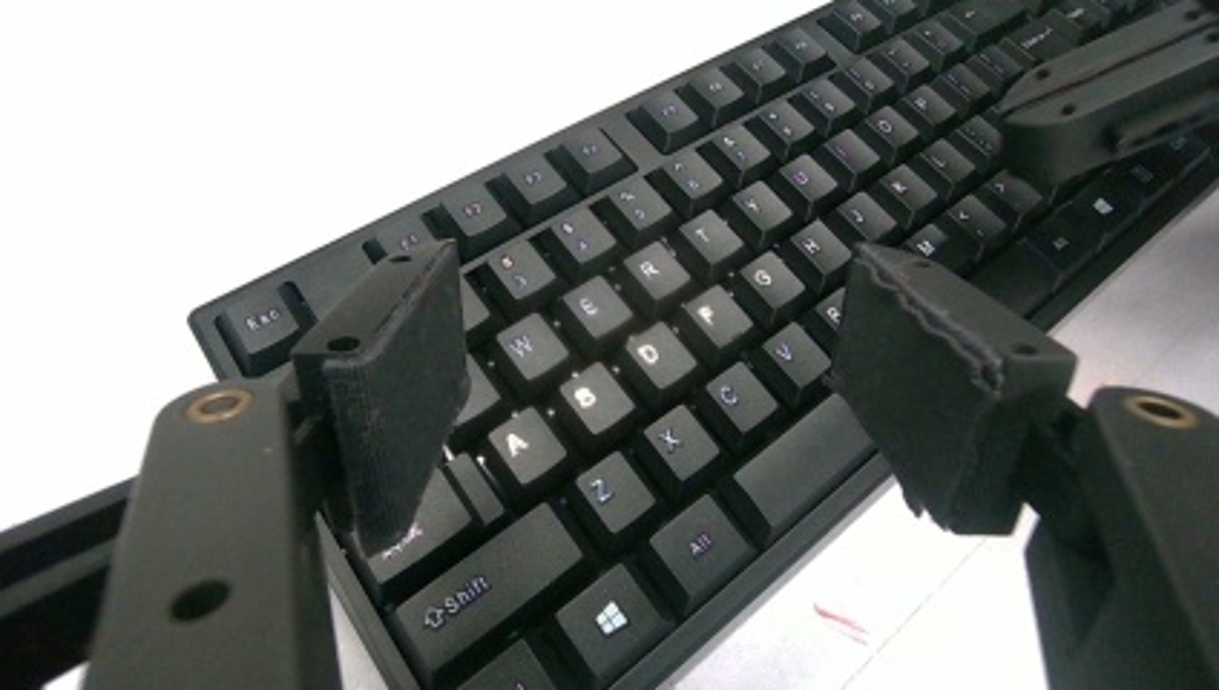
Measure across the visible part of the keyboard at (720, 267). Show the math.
Real size ≈ 13.2 cm
Opposite edges: (638, 96), (843, 521)
Size in the image = √((843 − 638)² + (521 − 96)²) = 472 px
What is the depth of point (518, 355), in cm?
14.4
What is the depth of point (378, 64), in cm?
21.1
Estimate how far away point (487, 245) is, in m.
0.161
